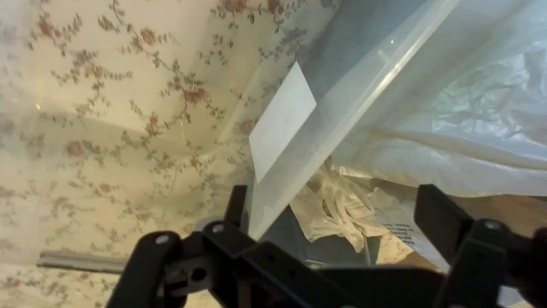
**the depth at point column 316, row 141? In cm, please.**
38.9 cm

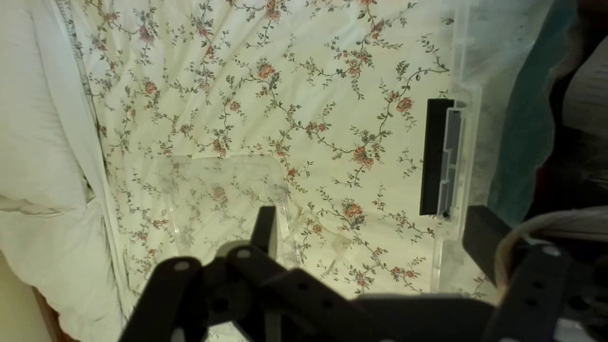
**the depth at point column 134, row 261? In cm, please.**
111.9 cm

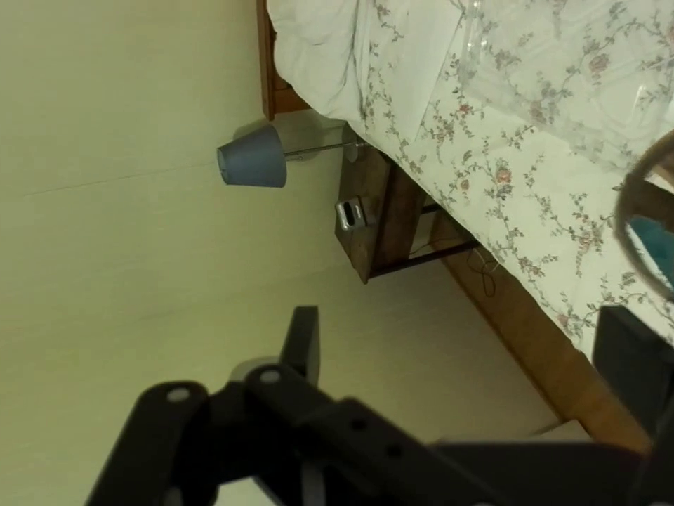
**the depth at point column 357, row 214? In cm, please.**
184.0 cm

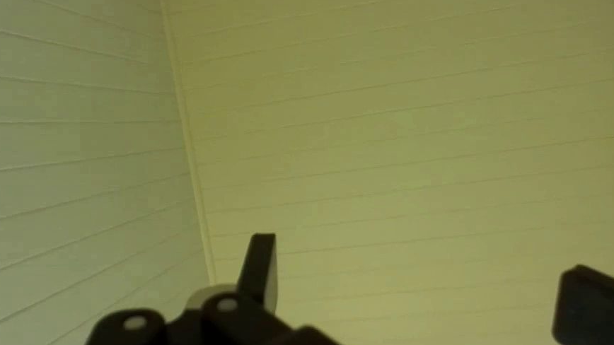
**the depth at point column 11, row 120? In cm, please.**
100.2 cm

